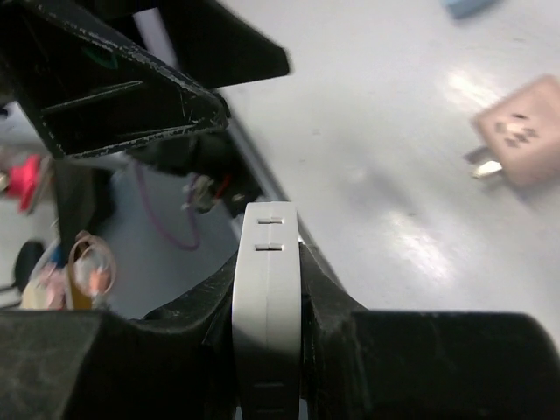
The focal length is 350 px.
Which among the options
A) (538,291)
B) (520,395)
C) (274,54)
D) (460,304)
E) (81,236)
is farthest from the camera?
(81,236)

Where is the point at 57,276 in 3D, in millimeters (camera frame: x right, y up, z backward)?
(-763, -229, -1133)

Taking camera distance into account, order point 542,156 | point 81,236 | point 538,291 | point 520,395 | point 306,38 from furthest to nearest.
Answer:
point 81,236 > point 306,38 > point 538,291 > point 542,156 > point 520,395

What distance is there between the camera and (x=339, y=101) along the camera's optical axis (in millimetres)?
421

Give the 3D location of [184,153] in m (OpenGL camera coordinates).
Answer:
(-0.134, 0.071, -0.448)

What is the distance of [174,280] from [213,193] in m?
0.18

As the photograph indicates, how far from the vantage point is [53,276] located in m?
1.15

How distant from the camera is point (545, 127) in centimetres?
23.3

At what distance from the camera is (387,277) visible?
1.161 feet

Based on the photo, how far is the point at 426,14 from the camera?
1.183 ft

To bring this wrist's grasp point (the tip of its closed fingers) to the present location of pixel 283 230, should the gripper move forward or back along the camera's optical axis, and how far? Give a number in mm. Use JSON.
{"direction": "back", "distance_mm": 41}

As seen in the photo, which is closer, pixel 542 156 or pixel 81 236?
pixel 542 156

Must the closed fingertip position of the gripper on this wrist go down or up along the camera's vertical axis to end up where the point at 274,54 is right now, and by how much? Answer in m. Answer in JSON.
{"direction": "up", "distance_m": 0.104}

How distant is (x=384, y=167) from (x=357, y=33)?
0.578 ft

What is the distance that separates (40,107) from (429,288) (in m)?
0.32

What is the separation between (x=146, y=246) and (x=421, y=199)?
0.55 metres

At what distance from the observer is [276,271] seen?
0.09 meters

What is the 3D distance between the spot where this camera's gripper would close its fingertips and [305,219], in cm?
28.6

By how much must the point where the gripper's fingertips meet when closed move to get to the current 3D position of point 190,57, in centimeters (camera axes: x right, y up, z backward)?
(-5.4, 11.0, -5.9)

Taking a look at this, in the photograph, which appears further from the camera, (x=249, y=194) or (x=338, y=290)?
(x=249, y=194)

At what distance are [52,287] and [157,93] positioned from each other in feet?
4.20

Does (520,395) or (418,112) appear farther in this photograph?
(418,112)

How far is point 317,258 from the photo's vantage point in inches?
16.26

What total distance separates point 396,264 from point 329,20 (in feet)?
1.06

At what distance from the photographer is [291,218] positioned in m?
0.12

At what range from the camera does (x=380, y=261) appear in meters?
0.36

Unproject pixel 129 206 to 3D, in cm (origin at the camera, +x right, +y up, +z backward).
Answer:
(-34.8, 0.3, -76.0)
